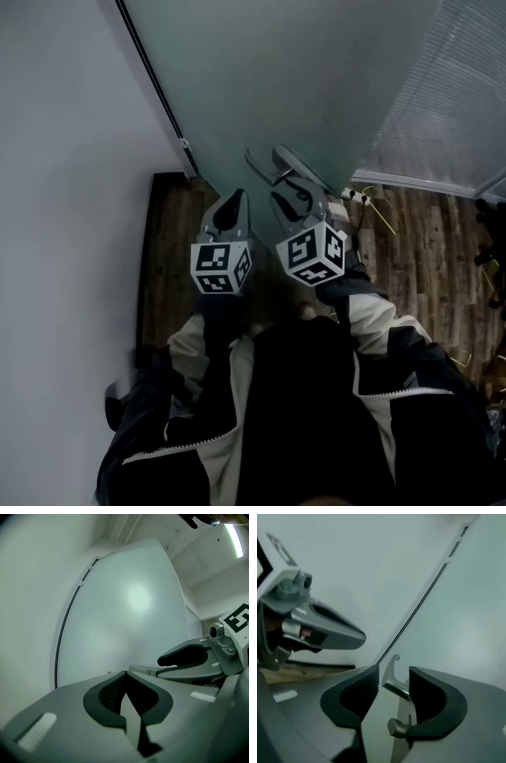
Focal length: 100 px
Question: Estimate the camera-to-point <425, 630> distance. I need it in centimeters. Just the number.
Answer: 68.2

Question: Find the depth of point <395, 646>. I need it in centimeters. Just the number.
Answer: 89.6

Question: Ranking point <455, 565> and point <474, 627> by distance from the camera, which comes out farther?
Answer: point <455, 565>

